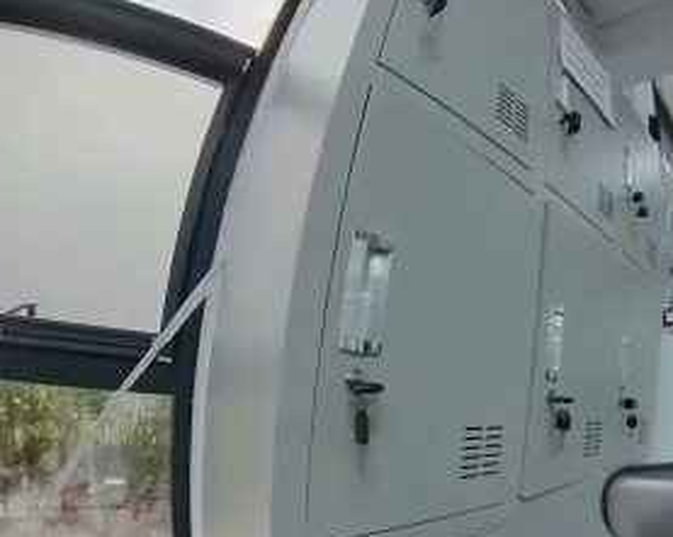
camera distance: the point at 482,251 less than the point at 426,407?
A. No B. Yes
A

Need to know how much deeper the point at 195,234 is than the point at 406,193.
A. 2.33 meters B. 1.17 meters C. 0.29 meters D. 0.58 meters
D

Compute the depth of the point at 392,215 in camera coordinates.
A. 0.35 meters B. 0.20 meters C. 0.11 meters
A

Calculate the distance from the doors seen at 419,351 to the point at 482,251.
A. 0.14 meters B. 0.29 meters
A

